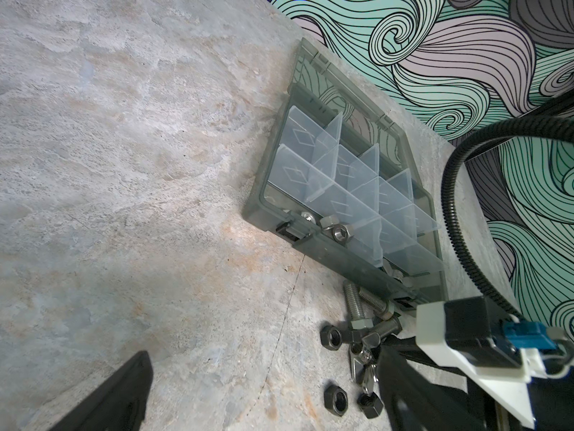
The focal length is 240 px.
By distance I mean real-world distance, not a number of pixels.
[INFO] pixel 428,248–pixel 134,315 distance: 402 mm
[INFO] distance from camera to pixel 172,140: 241 mm
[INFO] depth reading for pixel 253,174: 289 mm
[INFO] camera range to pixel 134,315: 169 mm
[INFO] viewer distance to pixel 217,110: 293 mm
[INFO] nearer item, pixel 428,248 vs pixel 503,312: pixel 503,312
